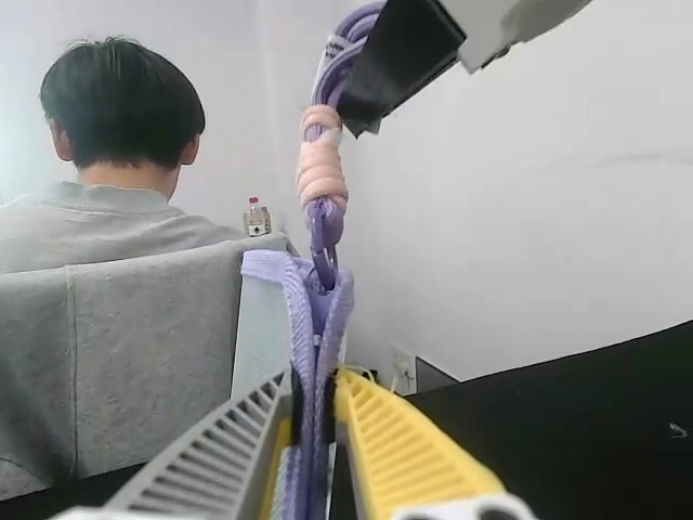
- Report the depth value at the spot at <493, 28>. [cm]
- Around 13.2cm
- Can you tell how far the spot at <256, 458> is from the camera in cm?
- Around 8.9cm
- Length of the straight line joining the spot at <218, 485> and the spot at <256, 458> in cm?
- Around 0.9cm
